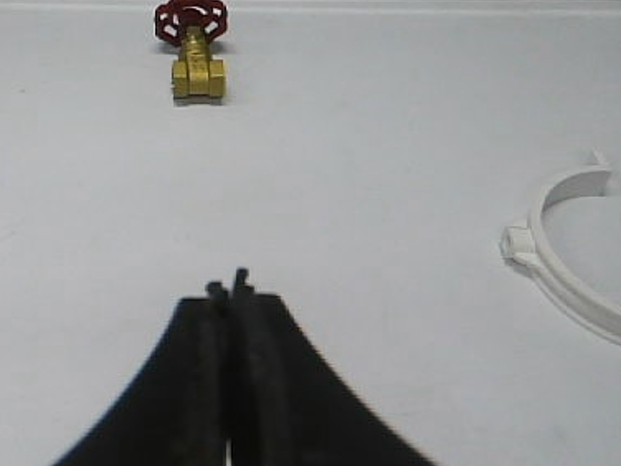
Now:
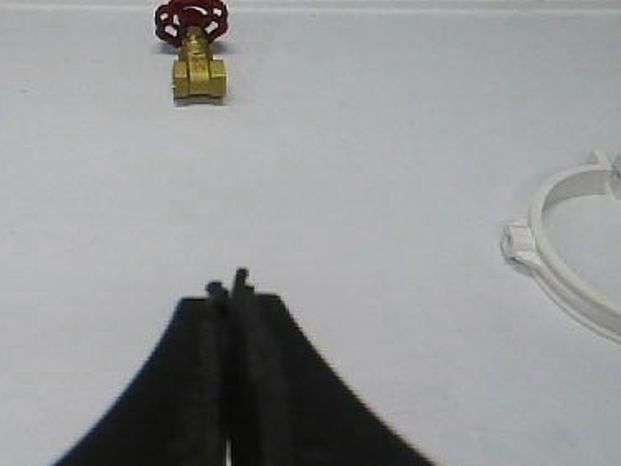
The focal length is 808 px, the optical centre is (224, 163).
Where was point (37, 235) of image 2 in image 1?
[36, 235]
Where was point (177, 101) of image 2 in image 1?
[176, 101]
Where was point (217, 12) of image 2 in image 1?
[216, 12]
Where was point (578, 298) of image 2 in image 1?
[578, 299]
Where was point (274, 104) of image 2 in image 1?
[274, 105]
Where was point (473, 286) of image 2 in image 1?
[472, 287]
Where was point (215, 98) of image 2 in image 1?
[214, 98]
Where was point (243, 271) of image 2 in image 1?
[243, 271]
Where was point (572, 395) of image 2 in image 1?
[571, 397]
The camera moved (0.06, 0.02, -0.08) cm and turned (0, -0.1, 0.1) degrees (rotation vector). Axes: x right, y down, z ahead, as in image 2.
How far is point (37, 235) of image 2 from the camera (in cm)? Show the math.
Match in image 1: (36, 235)
Lens distortion: small
Without the rotation = (36, 235) rotated by (0, 0.1, -0.1) degrees = (38, 235)
Parallax in x = 38 - 37 = 1 px, too small to triangulate
Depth by eye ~ 44.4 cm
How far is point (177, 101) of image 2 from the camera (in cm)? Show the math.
Match in image 1: (176, 101)
Lens distortion: small
Without the rotation = (176, 101) rotated by (0, 0.1, -0.1) degrees = (177, 101)
Parallax in x = 177 - 177 = 0 px, too small to triangulate
Depth by eye ~ 53.9 cm
